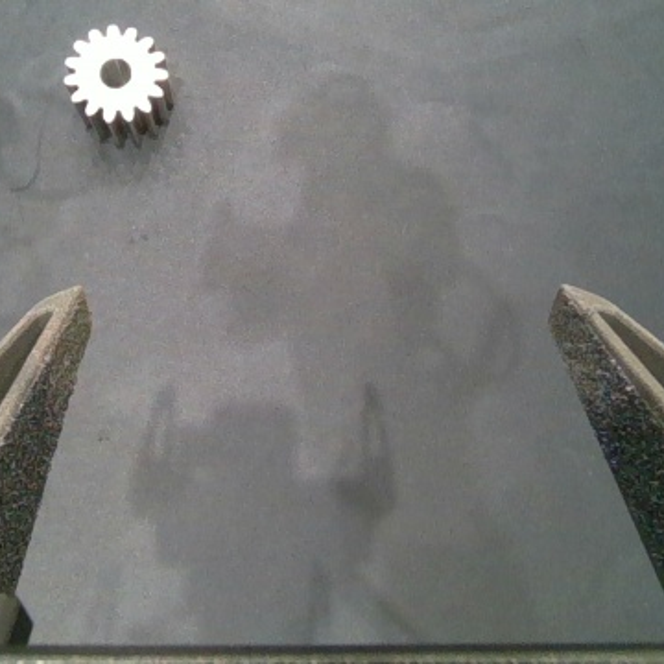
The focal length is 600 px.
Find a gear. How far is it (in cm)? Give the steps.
Pixel: (118, 76)
Edges: (78, 107), (165, 59)
Size in the image = √((165 − 78)² + (107 − 59)²) = 99 px
True size ≈ 4.9 cm
Depth = focal length × true size / size in the image = 600 × 4.9 / 99 = 29.7 cm
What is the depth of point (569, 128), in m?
0.328
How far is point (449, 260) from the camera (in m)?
0.318
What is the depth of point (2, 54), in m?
0.319
